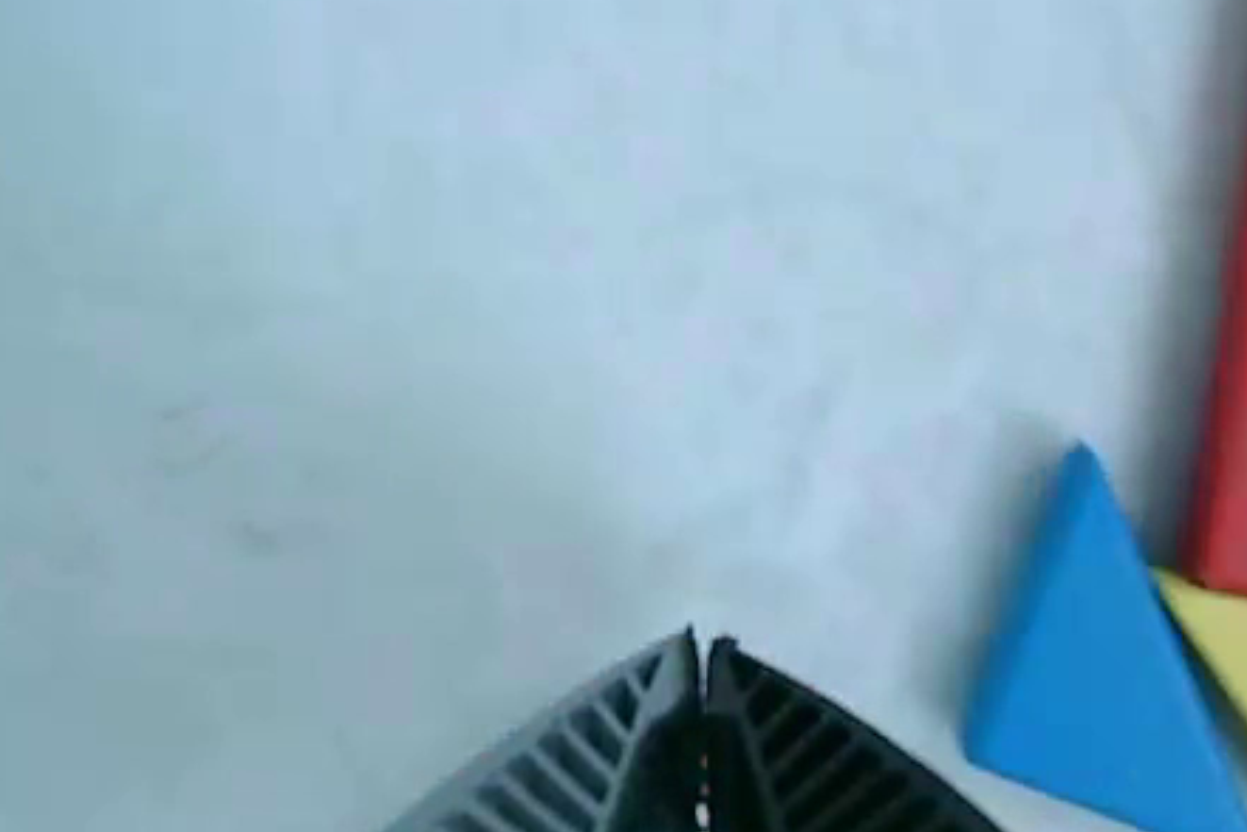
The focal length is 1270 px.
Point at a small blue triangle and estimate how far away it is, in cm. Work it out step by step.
Location: (1092, 663)
Edges: (966, 749), (1180, 653)
Span in pixels = sqrt((1180 - 966)^2 + (749 - 653)^2) = 235 px
True span ≈ 2.4 cm
Depth = focal length * true span / span in pixels = 1270 * 2.4 / 235 = 13.0 cm
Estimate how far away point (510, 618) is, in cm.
13.9
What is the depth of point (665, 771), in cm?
11.3
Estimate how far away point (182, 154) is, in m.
0.130
